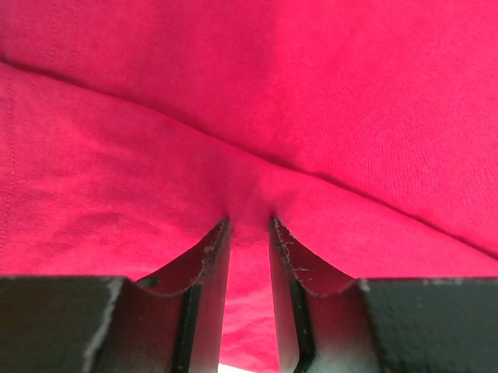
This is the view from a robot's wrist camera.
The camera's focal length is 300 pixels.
**What is the depth value of the red cloth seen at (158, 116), in centimeters?**
12.7 cm

**Is the red cloth found on the right side of the jaws from the camera's view? True or false?**
False

